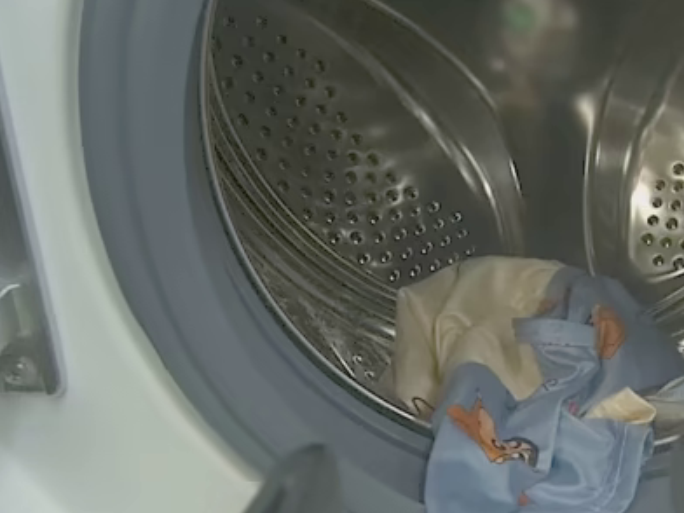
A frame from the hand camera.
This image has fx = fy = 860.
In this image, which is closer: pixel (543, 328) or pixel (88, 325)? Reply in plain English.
Pixel (88, 325) is closest.
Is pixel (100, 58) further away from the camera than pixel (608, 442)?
No.
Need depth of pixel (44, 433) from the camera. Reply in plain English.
It's 30.9 cm away.
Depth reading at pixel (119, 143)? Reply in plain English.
That's 26.1 cm.
